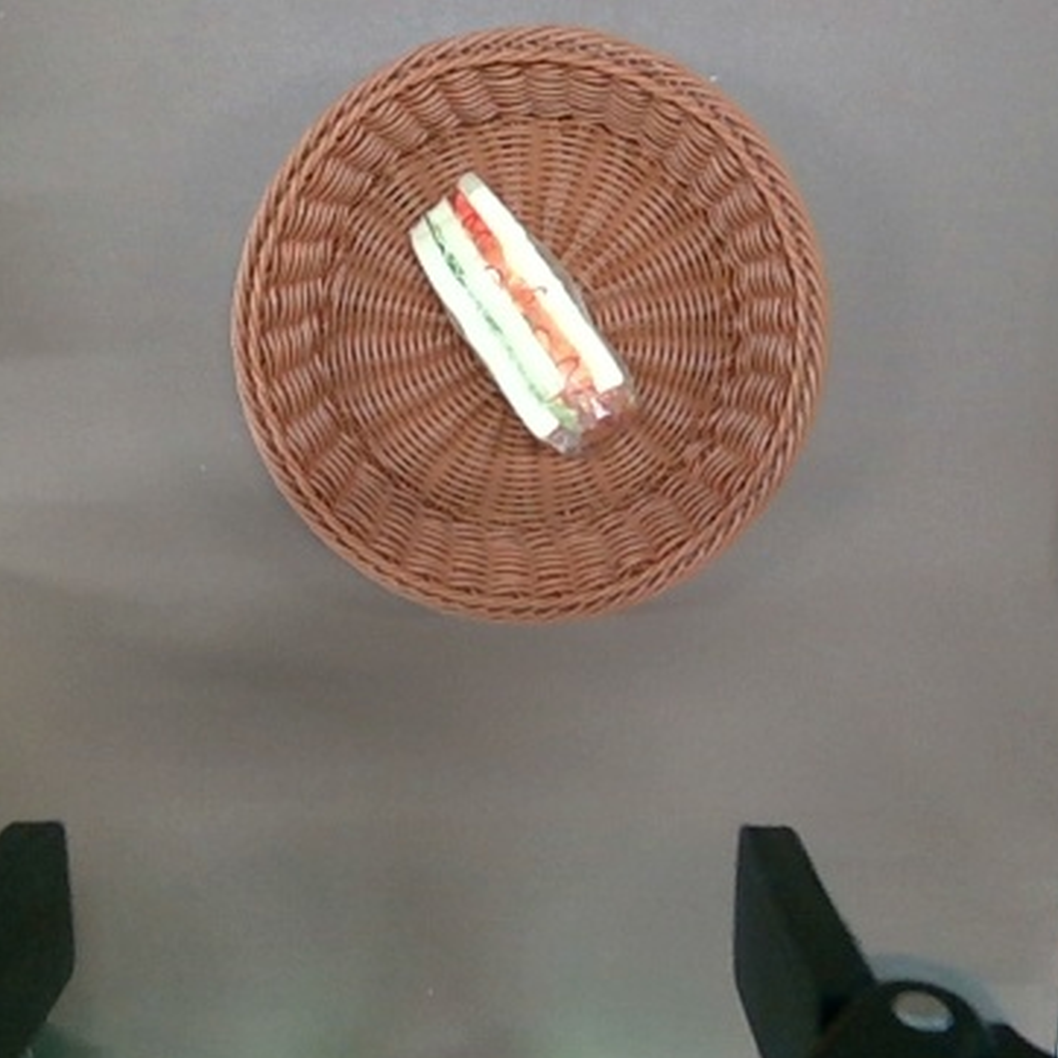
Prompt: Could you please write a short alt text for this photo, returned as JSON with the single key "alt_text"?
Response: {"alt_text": "A wrapped sandwich lying in a round woven basket on a grey surface, with dark gripper fingers at the lower edges."}

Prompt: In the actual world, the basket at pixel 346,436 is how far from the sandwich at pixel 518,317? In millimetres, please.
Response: 139 millimetres

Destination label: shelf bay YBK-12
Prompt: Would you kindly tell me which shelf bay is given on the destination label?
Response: The destination label gives shelf bay YBK-12.

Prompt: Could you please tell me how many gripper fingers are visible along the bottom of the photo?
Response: Two fingers

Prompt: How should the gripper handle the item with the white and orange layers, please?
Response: Please grip it gently across its narrow sides so that its layers aren't squashed.

